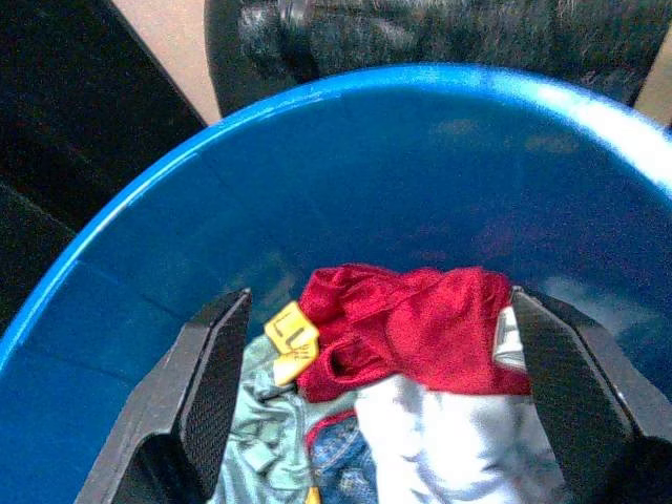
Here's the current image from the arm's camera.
[request] If you measured straight from the spot at pixel <613, 198> to the spot at pixel <240, 234> with a ruler, what would you get?
1) 20.7 centimetres
2) 9.7 centimetres
3) 4.5 centimetres
4) 2.1 centimetres
[reply] 1) 20.7 centimetres
[request] Checking: how far is the spot at pixel <368, 366> from my camera right now?
1) 26.2 centimetres
2) 17.5 centimetres
[reply] 1) 26.2 centimetres
[request] Work out how far the spot at pixel <118, 204> is from the camera's viewpoint.
1) 47.9 centimetres
2) 23.5 centimetres
3) 16.4 centimetres
4) 33.6 centimetres
[reply] 2) 23.5 centimetres
